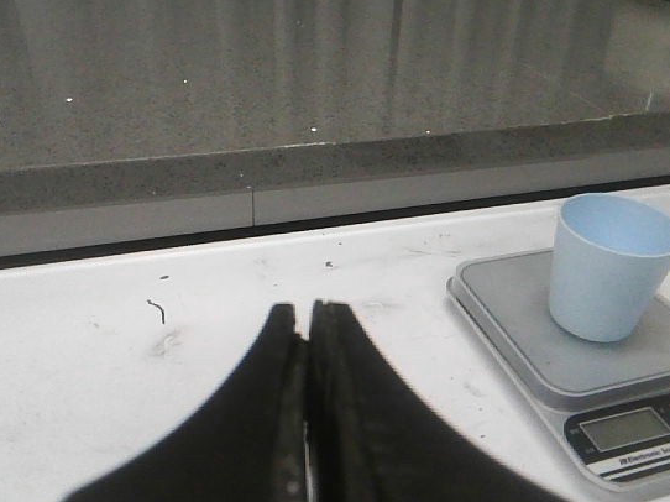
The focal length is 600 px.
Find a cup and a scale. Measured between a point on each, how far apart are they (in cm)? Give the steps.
Cup: at (589, 267), depth ≈ 38.3 cm
Scale: at (624, 403), depth ≈ 39.2 cm
Gap across the image ≈ 9.2 cm
Depth gap = 39.2 - 38.3 = 0.9 cm
Total distance = √(gap across the image² + depth gap²) = √(9.2² + 0.9²) = 9.2 cm
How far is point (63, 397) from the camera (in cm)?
41.4
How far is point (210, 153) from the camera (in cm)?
53.0
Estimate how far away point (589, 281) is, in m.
0.39
